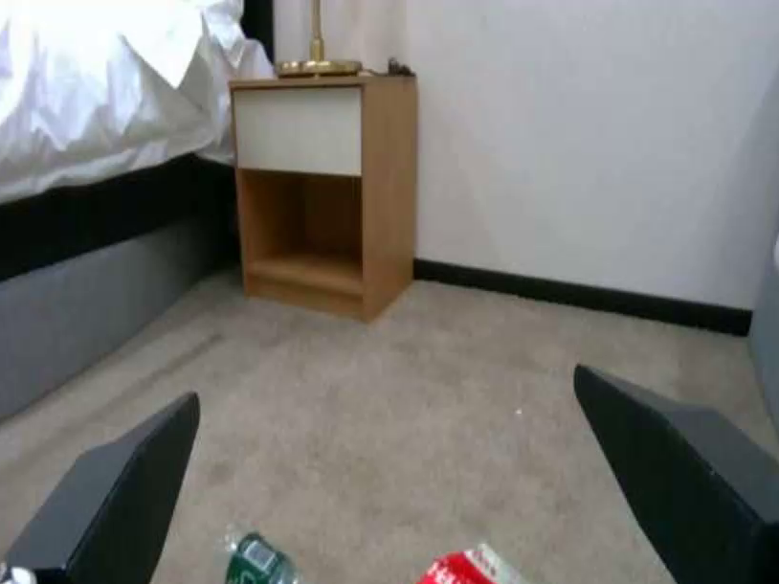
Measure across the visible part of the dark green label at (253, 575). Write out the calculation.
Actual size ~ 5.2 cm
Edges: (228, 565), (271, 582)
Size in pixels = sqrt((271 - 228)**2 + (582 - 565)**2) = 46 px
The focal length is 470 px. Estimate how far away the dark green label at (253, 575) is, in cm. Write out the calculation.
Depth = focal length * actual size / size in pixels = 470 * 5.2 / 46 = 53.1 cm
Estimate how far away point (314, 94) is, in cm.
107.3
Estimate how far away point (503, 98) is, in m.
1.192
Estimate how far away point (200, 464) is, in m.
0.756
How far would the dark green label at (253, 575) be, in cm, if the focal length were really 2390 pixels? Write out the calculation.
Depth = focal length * actual size / size in pixels = 2390 * 5.2 / 46 = 270.2 cm
